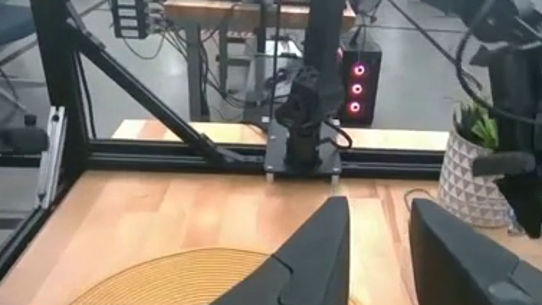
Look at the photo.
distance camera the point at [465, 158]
around 63.6 cm
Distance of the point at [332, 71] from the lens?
around 70.3 cm
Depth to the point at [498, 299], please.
around 6.1 cm
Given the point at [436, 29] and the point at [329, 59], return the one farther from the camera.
the point at [436, 29]
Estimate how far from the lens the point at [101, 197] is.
around 71.8 cm
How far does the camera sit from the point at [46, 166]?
around 71.0 cm
